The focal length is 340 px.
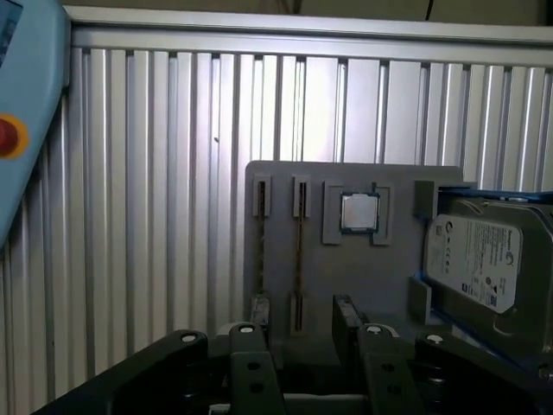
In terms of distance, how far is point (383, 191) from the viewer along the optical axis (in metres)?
0.312

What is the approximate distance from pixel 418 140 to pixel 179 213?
9.43 inches

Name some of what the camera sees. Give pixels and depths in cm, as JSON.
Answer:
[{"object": "ram", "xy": [298, 251], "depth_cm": 32.1}, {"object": "processor chip", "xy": [359, 212], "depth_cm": 31.0}, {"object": "blue pendant", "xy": [26, 104], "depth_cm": 28.3}, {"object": "grey holder", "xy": [380, 277], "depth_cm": 32.7}, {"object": "slatted aluminium table", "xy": [156, 173], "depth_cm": 32.3}]

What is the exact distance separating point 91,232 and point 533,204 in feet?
1.168

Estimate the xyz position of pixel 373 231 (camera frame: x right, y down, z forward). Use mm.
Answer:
(89, 18, 314)

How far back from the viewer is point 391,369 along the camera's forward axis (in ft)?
0.294

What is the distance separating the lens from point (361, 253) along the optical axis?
0.324m

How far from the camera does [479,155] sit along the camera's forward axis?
1.077ft

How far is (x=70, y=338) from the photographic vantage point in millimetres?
338

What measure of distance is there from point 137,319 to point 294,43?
0.304 metres

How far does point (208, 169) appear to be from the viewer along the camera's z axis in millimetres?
324

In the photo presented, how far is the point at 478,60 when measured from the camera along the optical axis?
31.9 cm

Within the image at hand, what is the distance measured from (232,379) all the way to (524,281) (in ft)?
0.645

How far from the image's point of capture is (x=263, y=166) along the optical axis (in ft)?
1.037

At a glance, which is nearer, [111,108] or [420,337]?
[420,337]

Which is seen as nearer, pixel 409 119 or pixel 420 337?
pixel 420 337

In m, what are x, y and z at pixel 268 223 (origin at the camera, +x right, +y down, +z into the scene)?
(-0.008, 0.011, 0.319)
